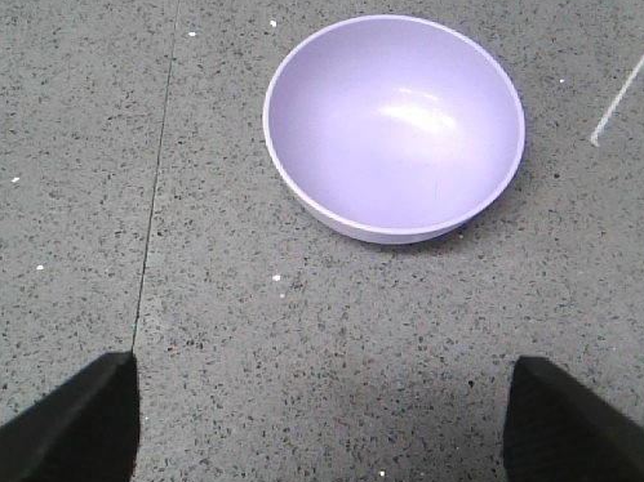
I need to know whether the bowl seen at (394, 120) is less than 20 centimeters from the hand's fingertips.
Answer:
nope
